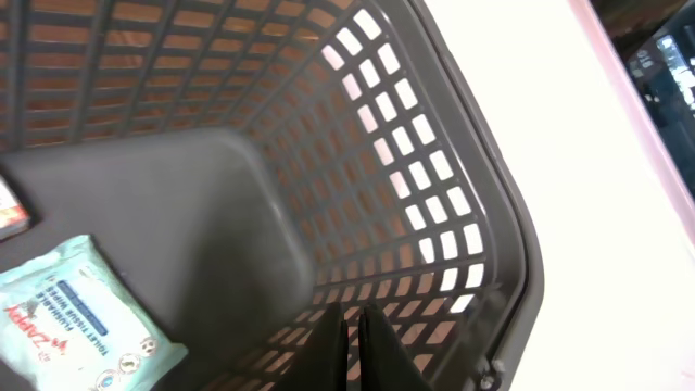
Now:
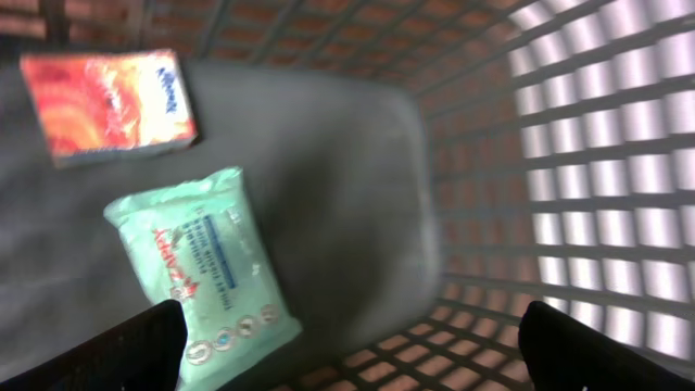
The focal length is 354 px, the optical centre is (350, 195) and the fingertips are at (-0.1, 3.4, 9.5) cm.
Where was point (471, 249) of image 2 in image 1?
[339, 231]
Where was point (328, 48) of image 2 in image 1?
[138, 114]
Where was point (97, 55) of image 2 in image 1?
out of view
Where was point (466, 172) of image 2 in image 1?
[311, 172]
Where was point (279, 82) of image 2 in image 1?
[106, 151]
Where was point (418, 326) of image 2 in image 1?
[301, 314]
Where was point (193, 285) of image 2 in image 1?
[62, 343]
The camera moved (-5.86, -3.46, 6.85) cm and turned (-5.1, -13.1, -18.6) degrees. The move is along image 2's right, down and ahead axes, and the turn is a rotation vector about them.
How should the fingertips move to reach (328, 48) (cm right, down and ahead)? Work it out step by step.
In image 1: (138, 114)
Lens distortion: small
With the camera's turn undone = (138, 114) rotated by (5.1, 13.1, 18.6) degrees = (268, 42)
Disparity in x = 268 − 328 = -60 px
Pixels from centre = 268 − 350 = -82 px
Depth = (focal length × move right − pixels from centre × move ahead) / disparity = (354 × (-5.86) − (-82) × 6.85) / (-60) = (-2074.44 − (-561.7)) / (-60) = -1512.74 / (-60) = 25.2 cm
Right of the camera = (x − centre x) × depth / focal length = (328 − 350) × 25.2 / 354 = -1.6 cm
Down from the camera = (y − centre y) × depth / focal length = (48 − 195) × 25.2 / 354 = -10.5 cm
Offset = (right, down, depth) − fingertips = (-1.6, -10.5, 25.2) − (-0.1, 3.4, 9.5) = (-1.5, -13.9, 15.7) cm
Between the fingers? no
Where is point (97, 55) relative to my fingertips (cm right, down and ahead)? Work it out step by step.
In image 1: out of view, so can't triangulate
Depth by eye ≈ 20.4 cm
Right of the camera ≈ -14.8 cm
Down from the camera ≈ -8.2 cm
Offset = (right, down, depth) − fingertips = (-14.8, -8.2, 20.4) − (-0.1, 3.4, 9.5) = (-14.7, -11.6, 10.9) cm
Between the fingers? no
